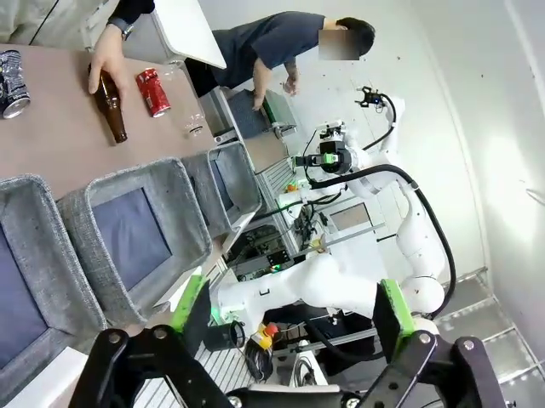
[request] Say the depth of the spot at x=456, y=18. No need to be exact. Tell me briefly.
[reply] Estimated at 2.4 metres.
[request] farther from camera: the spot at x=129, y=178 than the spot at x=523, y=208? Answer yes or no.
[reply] No
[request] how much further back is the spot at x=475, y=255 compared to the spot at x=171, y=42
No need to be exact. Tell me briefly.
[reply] 2.7 metres behind.
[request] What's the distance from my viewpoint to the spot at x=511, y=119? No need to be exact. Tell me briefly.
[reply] The spot at x=511, y=119 sits about 2.3 metres away.
